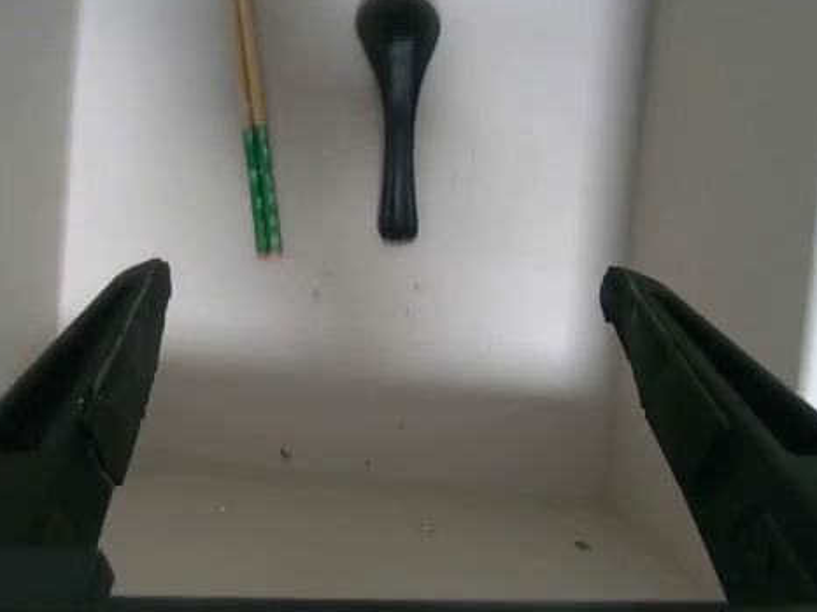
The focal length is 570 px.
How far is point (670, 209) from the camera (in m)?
0.273
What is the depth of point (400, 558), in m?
0.263
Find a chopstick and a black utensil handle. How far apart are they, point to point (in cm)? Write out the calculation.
Chopstick: at (258, 155), depth ≈ 33.6 cm
Black utensil handle: at (398, 88), depth ≈ 32.2 cm
Offset across the image ≈ 8.8 cm
Depth offset = 33.6 - 32.2 = 1.4 cm
Straight-line distance = sqrt(offset across the image^2 + depth offset^2) = sqrt(8.8^2 + 1.4^2) = 8.9 cm
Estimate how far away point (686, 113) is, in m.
0.263
